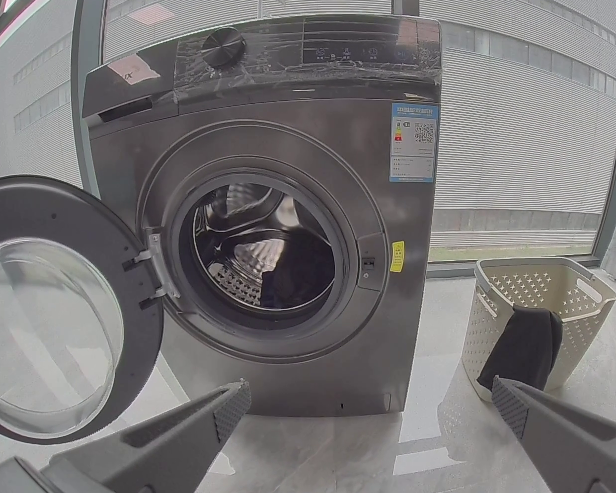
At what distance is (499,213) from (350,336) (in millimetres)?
1139

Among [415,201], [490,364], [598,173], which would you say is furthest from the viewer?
[598,173]

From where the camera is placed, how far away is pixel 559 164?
92.6 centimetres

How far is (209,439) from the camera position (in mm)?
74

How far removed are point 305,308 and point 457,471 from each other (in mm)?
528

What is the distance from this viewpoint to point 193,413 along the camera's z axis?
2.90 inches

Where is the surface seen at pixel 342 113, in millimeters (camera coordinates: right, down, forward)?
(40, -179, 323)

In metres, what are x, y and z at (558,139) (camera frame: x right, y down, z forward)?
(1.262, -0.588, 0.880)

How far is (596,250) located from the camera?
1.033m

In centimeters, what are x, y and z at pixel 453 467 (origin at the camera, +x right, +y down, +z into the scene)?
(31.0, 52.1, 41.2)

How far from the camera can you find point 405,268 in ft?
1.322

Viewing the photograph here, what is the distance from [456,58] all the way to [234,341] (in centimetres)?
131.4

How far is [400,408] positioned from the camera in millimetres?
567

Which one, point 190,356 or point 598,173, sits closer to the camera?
point 190,356

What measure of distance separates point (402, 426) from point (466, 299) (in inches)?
27.18

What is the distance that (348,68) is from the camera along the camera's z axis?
0.290 meters

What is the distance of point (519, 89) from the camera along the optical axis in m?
0.835

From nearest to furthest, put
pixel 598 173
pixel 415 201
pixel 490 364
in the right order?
pixel 415 201
pixel 490 364
pixel 598 173

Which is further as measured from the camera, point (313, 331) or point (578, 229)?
point (578, 229)

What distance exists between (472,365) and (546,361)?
263mm

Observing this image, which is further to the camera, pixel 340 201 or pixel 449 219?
pixel 449 219

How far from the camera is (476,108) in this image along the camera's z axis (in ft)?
3.001

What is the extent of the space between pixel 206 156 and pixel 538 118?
143.9 centimetres
